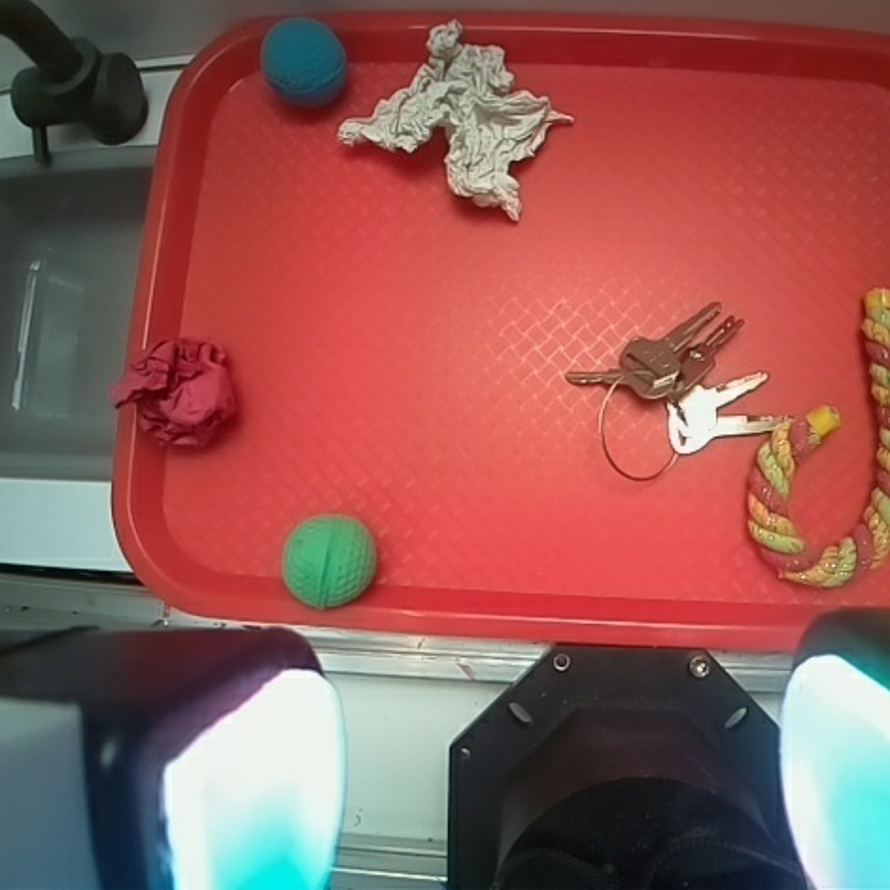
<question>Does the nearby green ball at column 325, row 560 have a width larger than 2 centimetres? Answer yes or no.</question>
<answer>yes</answer>
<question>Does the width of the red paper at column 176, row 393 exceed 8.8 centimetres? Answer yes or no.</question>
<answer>no</answer>
